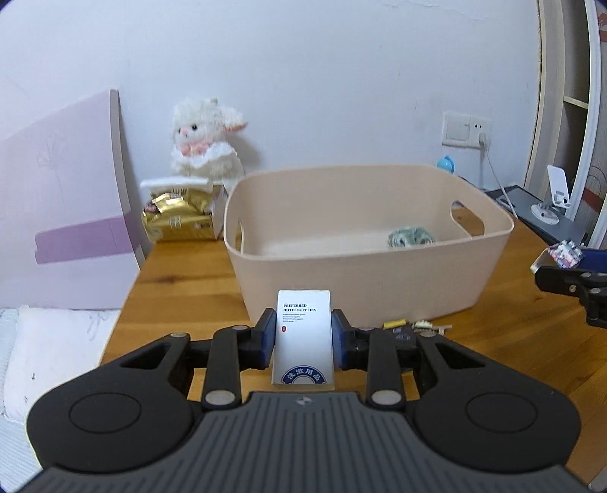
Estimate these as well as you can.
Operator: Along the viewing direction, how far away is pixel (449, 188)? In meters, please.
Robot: 0.356
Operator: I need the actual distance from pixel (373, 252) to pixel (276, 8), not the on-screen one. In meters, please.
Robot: 0.558
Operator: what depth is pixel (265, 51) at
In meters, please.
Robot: 0.484
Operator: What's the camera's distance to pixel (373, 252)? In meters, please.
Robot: 0.202
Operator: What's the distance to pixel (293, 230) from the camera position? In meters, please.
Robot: 0.405
